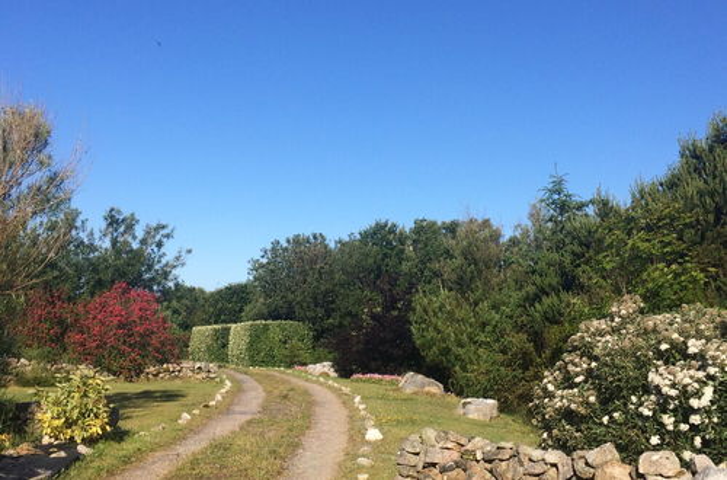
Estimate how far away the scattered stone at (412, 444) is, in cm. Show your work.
Edge pixels: (401, 445), (422, 445)
Real span ≈ 32.9 cm
Span in the image = 422 - 401 = 21 px
Focal length ≈ 600 px
Depth = focal length * real span / span in the image = 600 * 32.9 / 21 = 940.0 cm
